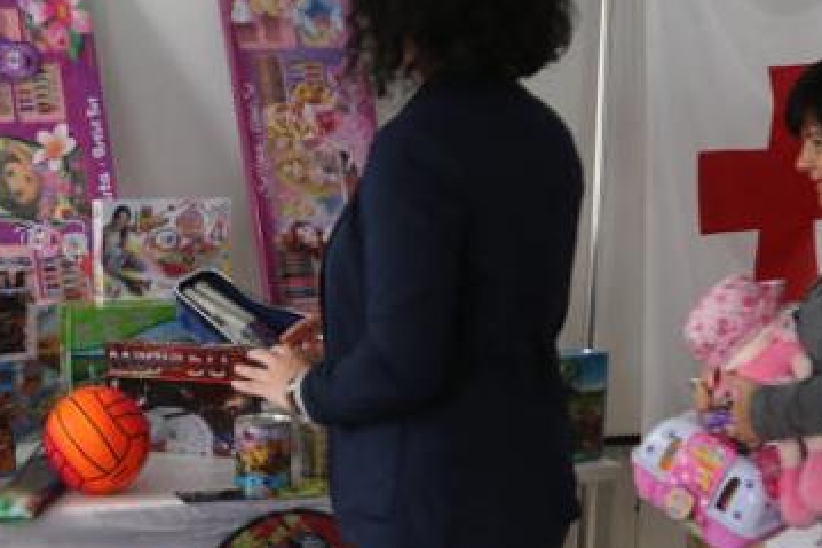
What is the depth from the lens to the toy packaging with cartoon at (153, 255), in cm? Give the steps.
Opposite edges: (92, 249), (232, 249)
Real size across the view ≈ 21.9 cm
Size in the image = 232 − 92 = 140 px
Focal length ≈ 1610 px
Distance = focal length × real size / size in the image = 1610 × 21.9 / 140 = 251.8 cm
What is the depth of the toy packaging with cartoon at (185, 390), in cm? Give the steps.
Opposite edges: (104, 356), (243, 355)
Real size across the view ≈ 20.1 cm
Size in the image = √((243 − 104)² + (356 − 355)²) = 139 px
Distance = focal length × real size / size in the image = 1610 × 20.1 / 139 = 232.8 cm
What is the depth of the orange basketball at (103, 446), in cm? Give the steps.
Opposite edges: (96, 383), (96, 495)
Real size across the view ≈ 15.3 cm
Size in the image = 495 − 383 = 112 px
Distance = focal length × real size / size in the image = 1610 × 15.3 / 112 = 219.9 cm
